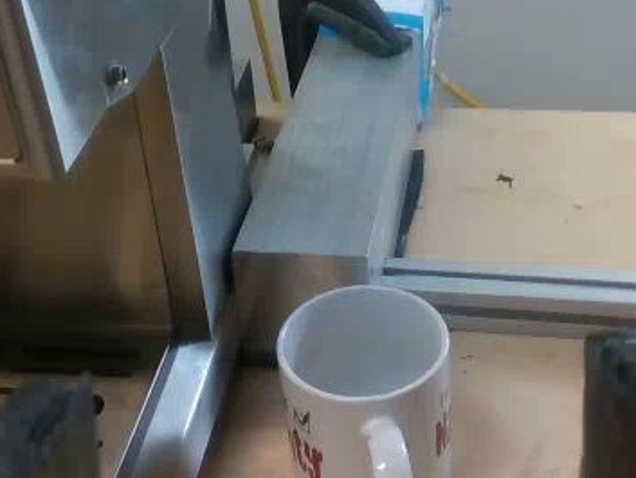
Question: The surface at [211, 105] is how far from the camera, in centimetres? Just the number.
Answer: 57.9

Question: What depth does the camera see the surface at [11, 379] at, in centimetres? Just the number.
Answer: 57.1

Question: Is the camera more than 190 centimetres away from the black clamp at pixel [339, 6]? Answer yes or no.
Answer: No

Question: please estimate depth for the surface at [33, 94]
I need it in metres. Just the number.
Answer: 0.384

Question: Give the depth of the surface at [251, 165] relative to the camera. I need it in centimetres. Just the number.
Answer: 70.4

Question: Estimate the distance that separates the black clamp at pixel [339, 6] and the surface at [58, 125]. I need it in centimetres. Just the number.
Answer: 44.2

